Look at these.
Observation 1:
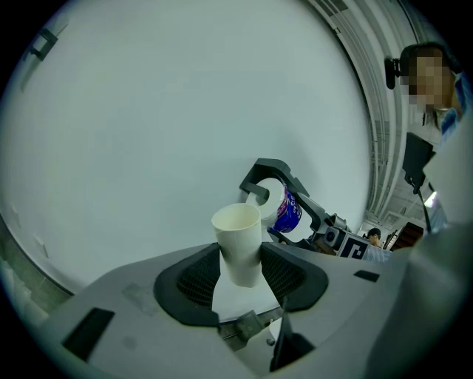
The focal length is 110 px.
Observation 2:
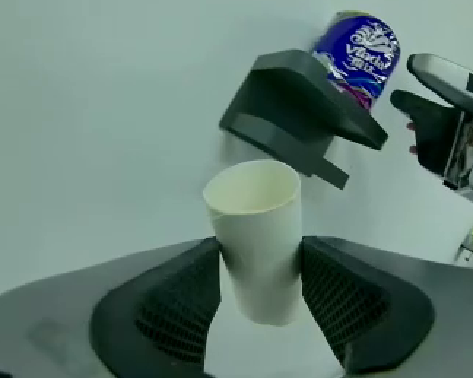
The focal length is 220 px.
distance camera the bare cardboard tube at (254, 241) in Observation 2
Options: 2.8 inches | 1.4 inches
2.8 inches
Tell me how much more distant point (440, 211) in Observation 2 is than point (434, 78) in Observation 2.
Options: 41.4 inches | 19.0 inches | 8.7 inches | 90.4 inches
19.0 inches
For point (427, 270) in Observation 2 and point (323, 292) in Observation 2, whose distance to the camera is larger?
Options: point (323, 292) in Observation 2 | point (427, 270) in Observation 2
point (323, 292) in Observation 2
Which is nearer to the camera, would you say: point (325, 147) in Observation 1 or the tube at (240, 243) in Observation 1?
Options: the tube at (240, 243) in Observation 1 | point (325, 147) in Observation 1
the tube at (240, 243) in Observation 1
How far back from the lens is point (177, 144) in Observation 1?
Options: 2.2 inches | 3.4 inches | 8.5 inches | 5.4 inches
8.5 inches
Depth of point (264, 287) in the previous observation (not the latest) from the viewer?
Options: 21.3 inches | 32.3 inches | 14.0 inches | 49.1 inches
21.3 inches
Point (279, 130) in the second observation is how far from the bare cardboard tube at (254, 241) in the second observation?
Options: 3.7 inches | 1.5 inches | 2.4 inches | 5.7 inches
5.7 inches
